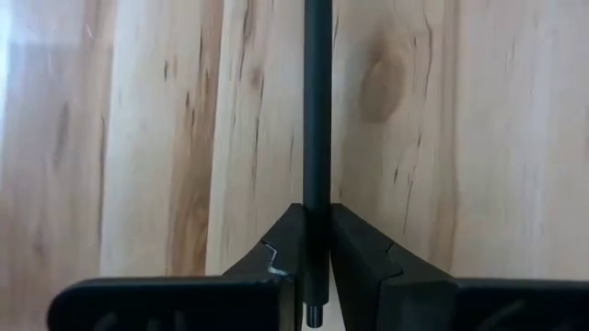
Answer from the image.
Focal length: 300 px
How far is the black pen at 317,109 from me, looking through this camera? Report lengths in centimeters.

9.9 centimeters

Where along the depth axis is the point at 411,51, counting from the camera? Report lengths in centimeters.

12.0 centimeters

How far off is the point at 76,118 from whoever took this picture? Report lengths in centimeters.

12.3 centimeters

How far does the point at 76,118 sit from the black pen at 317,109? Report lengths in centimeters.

10.1 centimeters

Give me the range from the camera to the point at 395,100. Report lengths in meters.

0.120 meters

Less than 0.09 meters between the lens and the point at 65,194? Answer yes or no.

No

